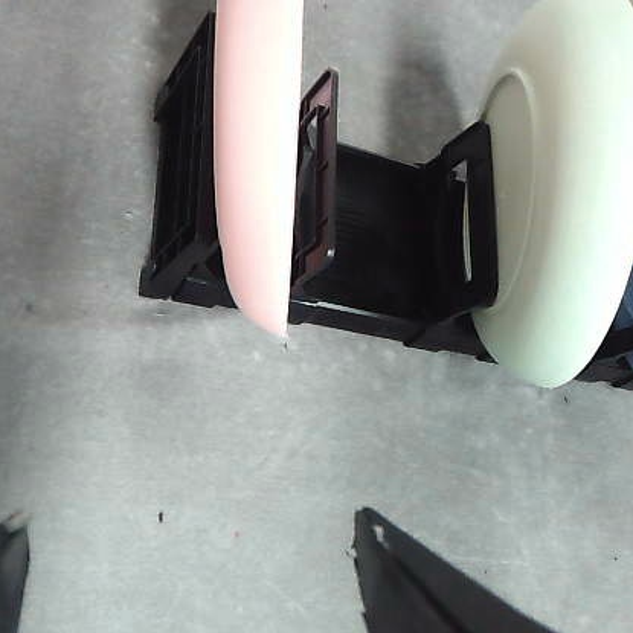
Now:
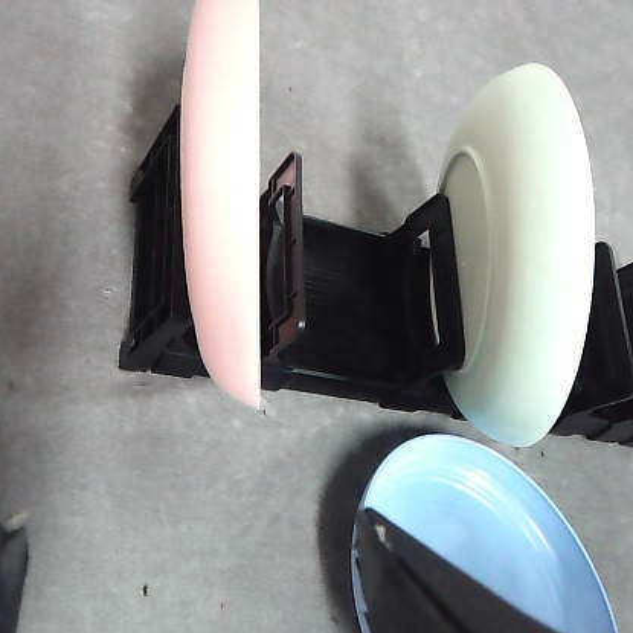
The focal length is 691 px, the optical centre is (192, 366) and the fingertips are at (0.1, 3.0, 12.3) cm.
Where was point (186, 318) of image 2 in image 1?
[211, 244]
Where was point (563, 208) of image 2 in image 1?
[618, 131]
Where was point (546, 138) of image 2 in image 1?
[604, 54]
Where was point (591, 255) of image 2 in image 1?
out of view
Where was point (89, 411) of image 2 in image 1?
[108, 336]
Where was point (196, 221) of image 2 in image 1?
[226, 140]
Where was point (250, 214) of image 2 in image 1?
[288, 127]
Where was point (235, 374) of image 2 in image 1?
[261, 305]
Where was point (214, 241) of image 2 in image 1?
[245, 162]
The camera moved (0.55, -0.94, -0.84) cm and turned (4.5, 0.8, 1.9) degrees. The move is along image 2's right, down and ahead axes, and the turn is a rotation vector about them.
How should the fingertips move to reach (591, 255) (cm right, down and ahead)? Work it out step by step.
Match in image 1: out of view, so can't triangulate
Depth by eye ≈ 28.6 cm
Right of the camera ≈ 16.3 cm
Down from the camera ≈ -4.6 cm
From the fingertips = (right, down, depth) − fingertips = (16.3, -4.6, 28.6) − (0.1, 3.0, 12.3) = (16.2, -7.6, 16.3) cm
Between the fingers? no
